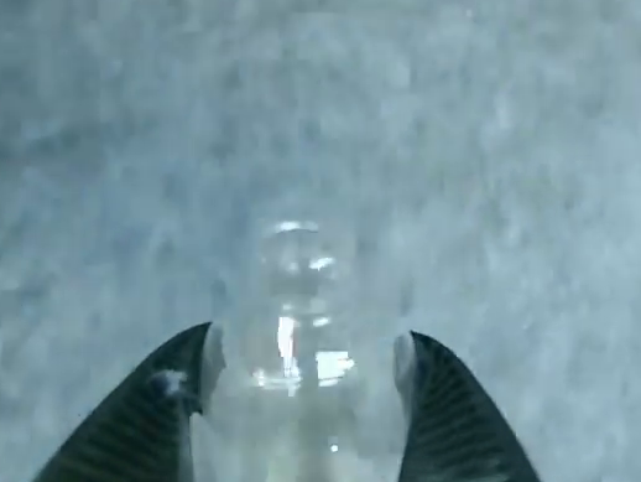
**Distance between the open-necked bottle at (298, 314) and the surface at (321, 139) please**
1.6 inches

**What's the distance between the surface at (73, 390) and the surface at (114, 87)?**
3.1 inches

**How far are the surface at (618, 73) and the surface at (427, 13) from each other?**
1.8 inches

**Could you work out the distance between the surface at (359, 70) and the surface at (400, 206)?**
1.3 inches

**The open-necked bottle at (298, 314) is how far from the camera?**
5.2 inches

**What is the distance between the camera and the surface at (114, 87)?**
4.9 inches

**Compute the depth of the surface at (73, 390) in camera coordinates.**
5.7 inches

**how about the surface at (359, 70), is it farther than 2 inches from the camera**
yes

